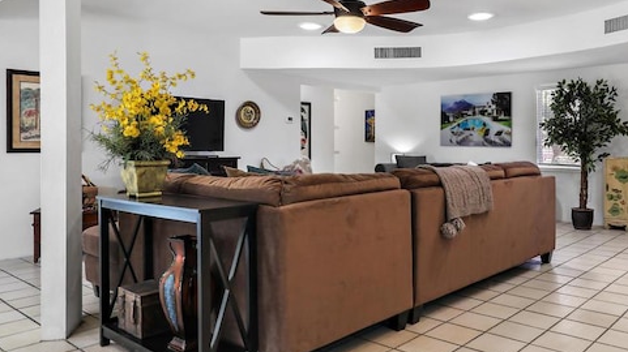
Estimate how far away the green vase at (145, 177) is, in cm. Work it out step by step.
Endpoints: (121, 176), (167, 176)
True size ~ 24.7 cm
Apparent size = 167 - 121 = 46 px
Focal length ~ 490 px
Distance = focal length * true size / apparent size = 490 * 24.7 / 46 = 263.1 cm
